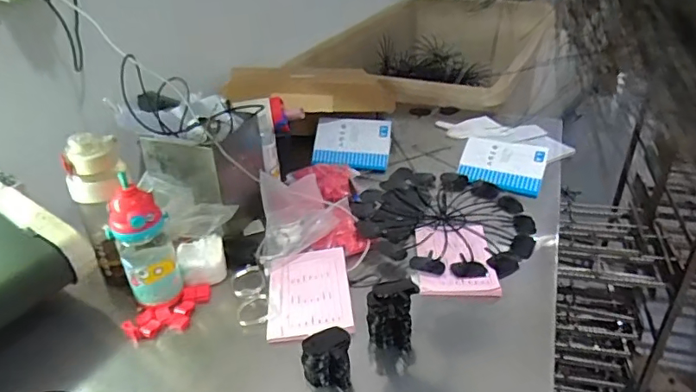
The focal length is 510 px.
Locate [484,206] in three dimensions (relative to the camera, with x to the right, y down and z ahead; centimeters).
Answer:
(27.0, 2.1, 101.8)

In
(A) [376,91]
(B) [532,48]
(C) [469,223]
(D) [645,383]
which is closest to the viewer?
(C) [469,223]

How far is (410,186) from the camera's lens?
42.18 inches

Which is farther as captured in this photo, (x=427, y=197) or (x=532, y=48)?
(x=532, y=48)

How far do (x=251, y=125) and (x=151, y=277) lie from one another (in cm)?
33.2

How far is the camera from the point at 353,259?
0.887 metres

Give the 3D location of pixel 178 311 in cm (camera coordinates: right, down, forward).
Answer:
(-26.1, 17.7, 78.8)

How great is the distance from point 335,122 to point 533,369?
868 millimetres

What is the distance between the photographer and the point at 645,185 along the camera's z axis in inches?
67.90

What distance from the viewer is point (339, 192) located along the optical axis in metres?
1.030

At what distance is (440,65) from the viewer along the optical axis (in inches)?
95.02

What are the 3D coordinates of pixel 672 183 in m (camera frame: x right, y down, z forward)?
(0.956, -0.037, 1.508)

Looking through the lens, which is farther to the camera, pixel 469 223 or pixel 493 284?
pixel 469 223

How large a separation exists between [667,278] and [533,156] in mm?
470

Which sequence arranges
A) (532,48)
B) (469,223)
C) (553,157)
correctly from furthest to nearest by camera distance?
(532,48), (553,157), (469,223)

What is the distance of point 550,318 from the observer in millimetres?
1407

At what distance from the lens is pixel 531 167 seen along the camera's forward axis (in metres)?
1.073

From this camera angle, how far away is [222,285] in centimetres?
85.2

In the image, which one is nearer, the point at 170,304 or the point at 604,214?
the point at 170,304

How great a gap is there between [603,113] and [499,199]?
85.5cm

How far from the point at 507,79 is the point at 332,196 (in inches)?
31.00

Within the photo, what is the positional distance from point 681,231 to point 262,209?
1.283 m

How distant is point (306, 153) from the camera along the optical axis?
1222 mm
